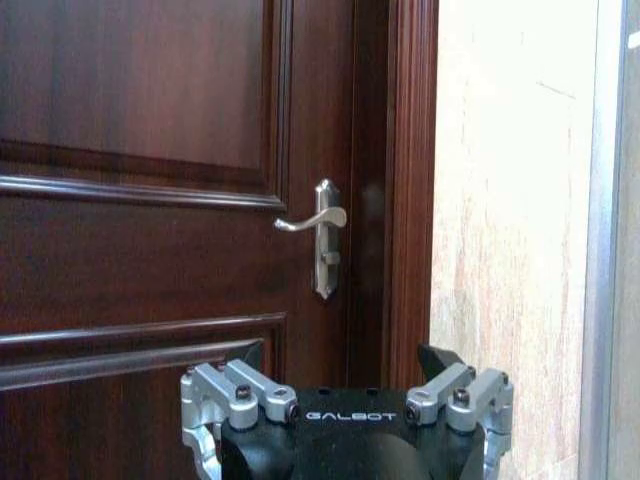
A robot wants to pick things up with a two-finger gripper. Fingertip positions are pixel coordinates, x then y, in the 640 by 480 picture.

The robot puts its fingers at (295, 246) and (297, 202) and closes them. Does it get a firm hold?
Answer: Yes

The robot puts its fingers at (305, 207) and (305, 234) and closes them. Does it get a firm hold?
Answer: Yes

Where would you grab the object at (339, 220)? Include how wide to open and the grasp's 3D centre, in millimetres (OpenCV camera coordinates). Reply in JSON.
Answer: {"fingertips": [[304, 207], [305, 236]], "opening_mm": 34, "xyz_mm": [-32, -25, 504]}

